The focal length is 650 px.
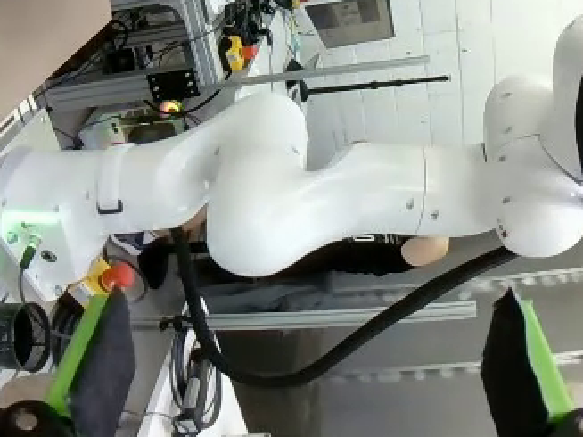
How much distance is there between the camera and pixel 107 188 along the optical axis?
76.1cm

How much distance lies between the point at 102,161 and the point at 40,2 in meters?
0.214

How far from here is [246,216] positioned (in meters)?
0.691

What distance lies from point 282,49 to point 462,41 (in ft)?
4.399

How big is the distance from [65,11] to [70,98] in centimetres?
128.1

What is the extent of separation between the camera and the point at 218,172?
746 mm

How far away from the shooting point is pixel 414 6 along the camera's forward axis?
10.358ft

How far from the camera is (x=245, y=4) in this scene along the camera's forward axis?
1897mm

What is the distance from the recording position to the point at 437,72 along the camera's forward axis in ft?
11.203

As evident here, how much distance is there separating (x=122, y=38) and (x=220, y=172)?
5.112 feet

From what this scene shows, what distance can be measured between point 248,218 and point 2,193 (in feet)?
1.101

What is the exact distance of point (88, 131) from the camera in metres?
2.261

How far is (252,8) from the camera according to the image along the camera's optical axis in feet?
6.364

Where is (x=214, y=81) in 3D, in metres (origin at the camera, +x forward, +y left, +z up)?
(1.820, 0.220, 0.392)

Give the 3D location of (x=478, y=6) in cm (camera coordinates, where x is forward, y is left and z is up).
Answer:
(315.7, -98.6, 108.9)

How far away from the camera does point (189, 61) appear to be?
1.820m

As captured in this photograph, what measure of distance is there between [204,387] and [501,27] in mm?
2752

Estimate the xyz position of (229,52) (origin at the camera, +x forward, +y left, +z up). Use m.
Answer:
(1.842, 0.182, 0.482)
